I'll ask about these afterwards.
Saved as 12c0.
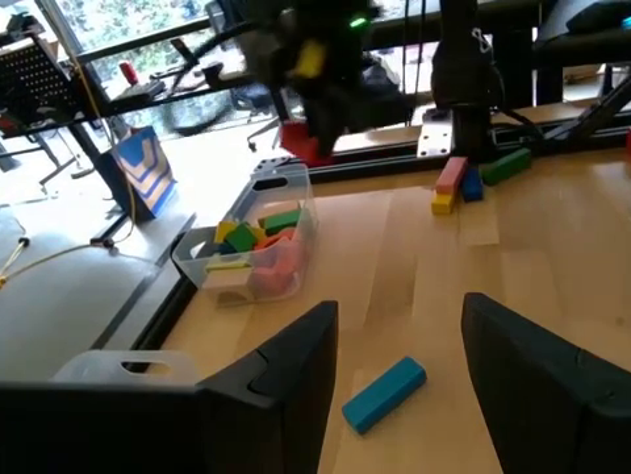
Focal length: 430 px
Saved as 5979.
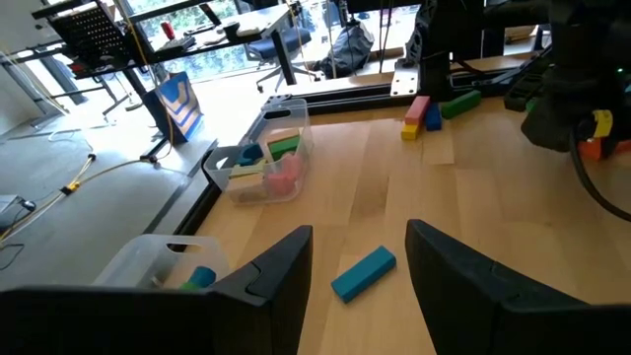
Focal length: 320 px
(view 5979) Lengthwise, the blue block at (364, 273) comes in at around 77 mm.
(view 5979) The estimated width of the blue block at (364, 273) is 27 mm.
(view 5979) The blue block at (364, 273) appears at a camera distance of 352 mm.
